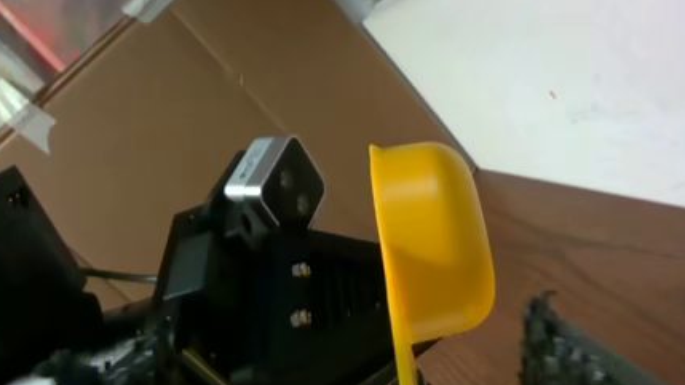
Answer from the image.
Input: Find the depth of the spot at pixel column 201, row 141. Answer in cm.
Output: It's about 85.5 cm away.
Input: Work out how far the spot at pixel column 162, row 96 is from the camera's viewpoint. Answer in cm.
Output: 83.2 cm, roughly.
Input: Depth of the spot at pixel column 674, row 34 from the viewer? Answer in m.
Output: Close to 0.409 m.
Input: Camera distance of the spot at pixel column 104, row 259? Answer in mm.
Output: About 841 mm.
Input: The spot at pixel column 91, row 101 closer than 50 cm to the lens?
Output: no
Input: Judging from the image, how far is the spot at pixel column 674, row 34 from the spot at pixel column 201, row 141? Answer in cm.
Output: Around 66.8 cm, point to point.
